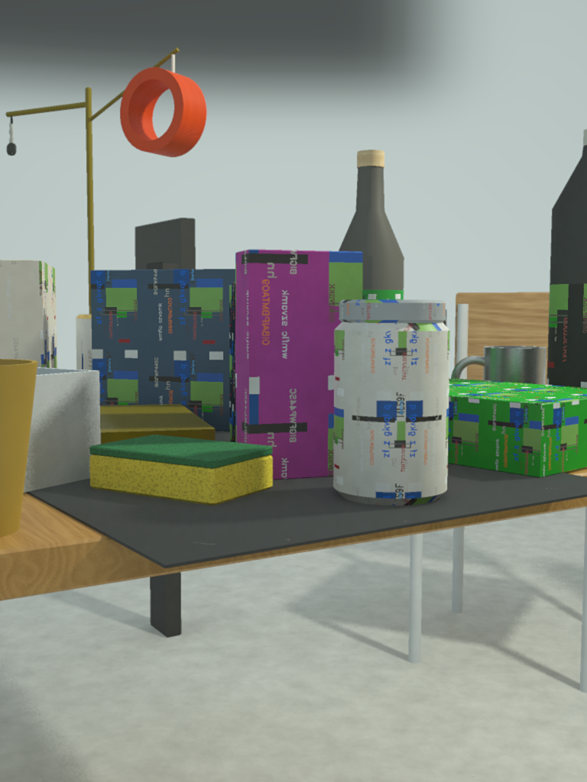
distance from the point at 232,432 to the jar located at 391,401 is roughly 29.5 centimetres
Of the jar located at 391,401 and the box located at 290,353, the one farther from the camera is the box.
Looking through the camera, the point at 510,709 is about 185.1 centimetres away.
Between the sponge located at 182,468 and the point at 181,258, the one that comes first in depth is the sponge located at 182,468.
